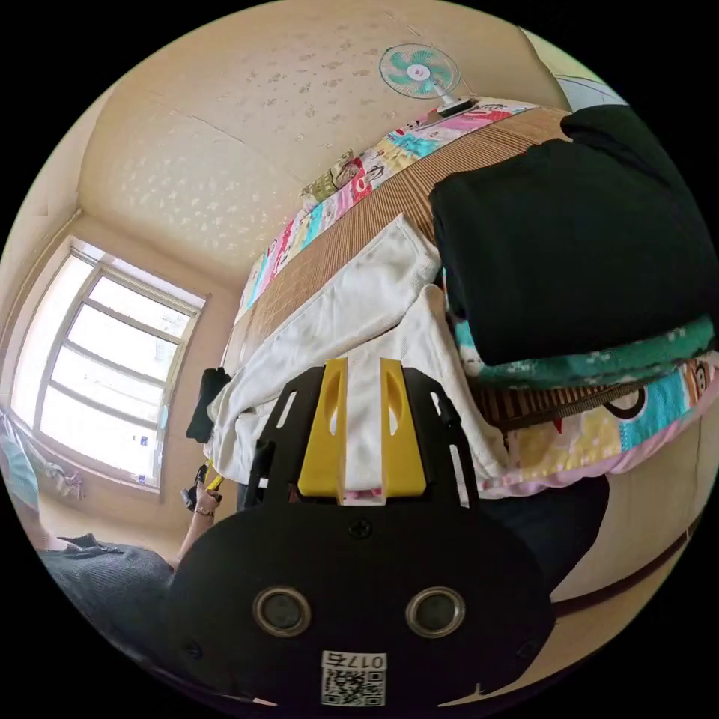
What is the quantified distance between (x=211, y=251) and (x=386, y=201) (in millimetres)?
1925

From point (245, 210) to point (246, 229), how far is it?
190mm

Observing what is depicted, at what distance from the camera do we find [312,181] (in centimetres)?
114.1

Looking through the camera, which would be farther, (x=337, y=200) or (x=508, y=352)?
(x=337, y=200)

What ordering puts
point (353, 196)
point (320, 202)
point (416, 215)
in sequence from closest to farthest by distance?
1. point (416, 215)
2. point (353, 196)
3. point (320, 202)

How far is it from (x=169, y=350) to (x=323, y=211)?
194.5cm

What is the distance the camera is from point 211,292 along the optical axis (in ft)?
6.002

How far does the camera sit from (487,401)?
0.226m

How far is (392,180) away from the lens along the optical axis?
0.588 meters

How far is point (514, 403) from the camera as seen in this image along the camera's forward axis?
0.204 m

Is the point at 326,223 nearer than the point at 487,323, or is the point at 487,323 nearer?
the point at 487,323

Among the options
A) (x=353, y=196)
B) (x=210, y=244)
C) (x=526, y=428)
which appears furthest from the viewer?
(x=210, y=244)

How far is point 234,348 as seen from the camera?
4.074 feet

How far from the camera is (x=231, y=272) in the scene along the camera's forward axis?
1861 mm

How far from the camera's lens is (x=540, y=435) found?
0.171m

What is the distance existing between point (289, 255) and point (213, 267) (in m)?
1.394

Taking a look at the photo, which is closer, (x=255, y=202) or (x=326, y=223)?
(x=326, y=223)

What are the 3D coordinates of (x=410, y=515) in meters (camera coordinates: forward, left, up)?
(0.047, -0.014, -0.040)

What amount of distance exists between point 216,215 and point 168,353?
1.393 metres

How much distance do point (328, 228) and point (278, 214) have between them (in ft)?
3.146

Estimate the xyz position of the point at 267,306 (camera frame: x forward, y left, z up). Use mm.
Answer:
(976, 450, 295)

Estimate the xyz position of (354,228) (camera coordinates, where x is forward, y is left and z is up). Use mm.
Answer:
(633, 9, 468)

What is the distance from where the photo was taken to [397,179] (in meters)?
0.571
